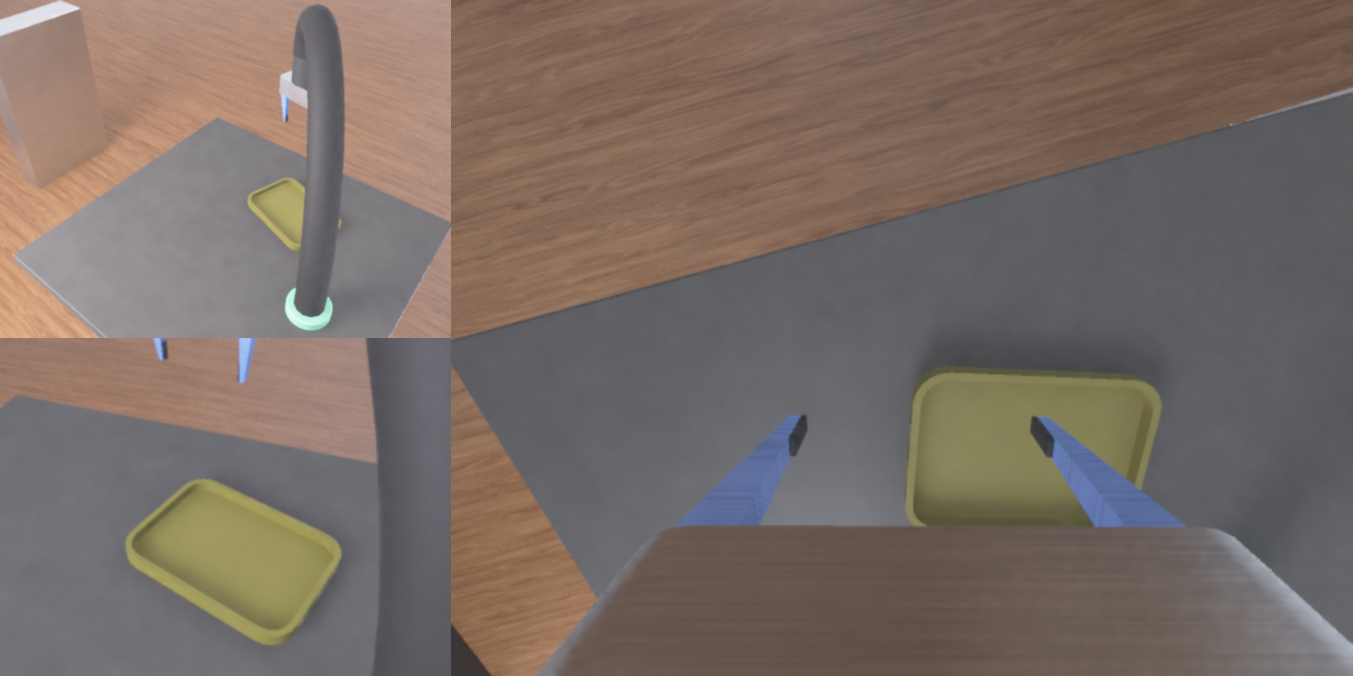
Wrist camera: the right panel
Question: Which of the tray at (997, 451) and the spot at pixel (503, 604) is at the greater distance from the camera?
Answer: Out of the tray at (997, 451) and the spot at pixel (503, 604), the one further from the camera is the spot at pixel (503, 604).

Question: Please determine whether the spot at pixel (573, 310) is closer to the camera than the spot at pixel (1210, 54). Answer yes or no.
Answer: Yes.

Question: Kindly provide the distance between the spot at pixel (623, 441) and the tray at (997, 451). (Unit: millimeters) A rough figure will do.
Answer: A string stretched from the spot at pixel (623, 441) to the tray at (997, 451) would measure 315 millimeters.

Question: Measure the spot at pixel (951, 283) to the spot at pixel (573, 310), straight line. (Unit: millimeters) A rough figure will do.
Answer: The straight-line distance between the spot at pixel (951, 283) and the spot at pixel (573, 310) is 287 millimeters.

